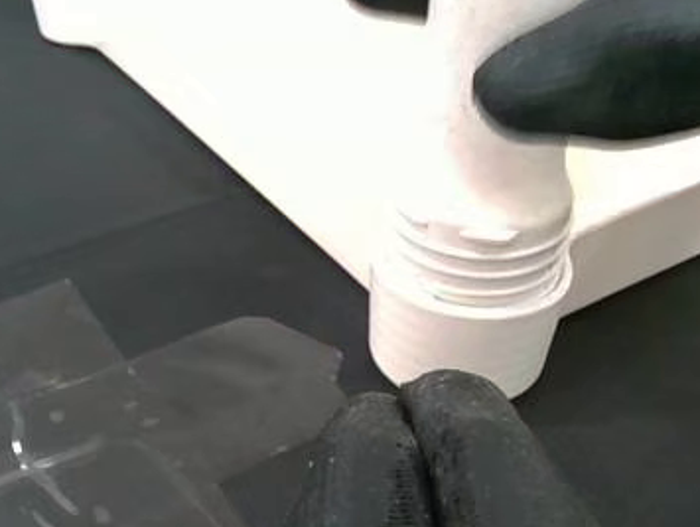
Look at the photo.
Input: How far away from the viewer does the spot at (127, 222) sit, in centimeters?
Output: 28.3 centimeters
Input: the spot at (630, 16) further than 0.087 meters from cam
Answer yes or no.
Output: yes
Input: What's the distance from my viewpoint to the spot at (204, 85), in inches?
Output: 13.1 inches
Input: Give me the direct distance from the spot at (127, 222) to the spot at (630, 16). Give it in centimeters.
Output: 19.4 centimeters
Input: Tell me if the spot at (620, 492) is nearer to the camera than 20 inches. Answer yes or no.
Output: yes
